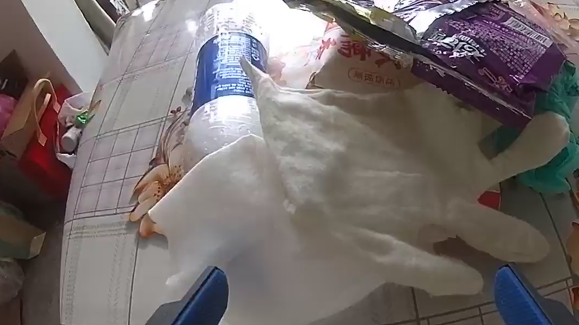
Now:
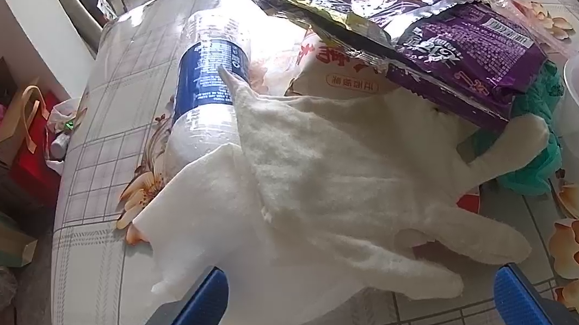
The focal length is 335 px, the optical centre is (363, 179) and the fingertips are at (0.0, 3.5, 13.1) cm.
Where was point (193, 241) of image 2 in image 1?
[212, 234]
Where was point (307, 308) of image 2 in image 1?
[328, 303]
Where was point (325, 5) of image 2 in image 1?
out of view
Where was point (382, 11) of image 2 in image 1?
[405, 7]
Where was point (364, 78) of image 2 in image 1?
[386, 73]
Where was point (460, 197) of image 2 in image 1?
[481, 194]
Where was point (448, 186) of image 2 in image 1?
[469, 183]
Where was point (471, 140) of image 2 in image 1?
[492, 137]
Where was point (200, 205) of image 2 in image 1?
[220, 197]
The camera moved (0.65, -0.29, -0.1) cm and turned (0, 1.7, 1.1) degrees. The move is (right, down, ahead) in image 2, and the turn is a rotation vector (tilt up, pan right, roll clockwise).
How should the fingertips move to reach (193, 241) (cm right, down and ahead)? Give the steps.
Same point in image 1: (212, 234)
Lens distortion: too large to triangulate
Estimated depth ≈ 15.3 cm
Right of the camera ≈ -8.7 cm
Down from the camera ≈ 3.2 cm
Offset = (right, down, depth) - fingertips = (-8.7, 3.2, 15.3) - (0.0, 3.5, 13.1) = (-8.7, -0.3, 2.2) cm
Between the fingers? no
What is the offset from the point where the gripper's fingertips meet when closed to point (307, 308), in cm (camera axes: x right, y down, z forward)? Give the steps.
Same point in image 1: (328, 303)
Lens distortion: too large to triangulate
Estimated depth ≈ 16.2 cm
Right of the camera ≈ -2.9 cm
Down from the camera ≈ 6.7 cm
Offset = (right, down, depth) - fingertips = (-2.9, 6.7, 16.2) - (0.0, 3.5, 13.1) = (-2.9, 3.2, 3.1) cm
Between the fingers? no
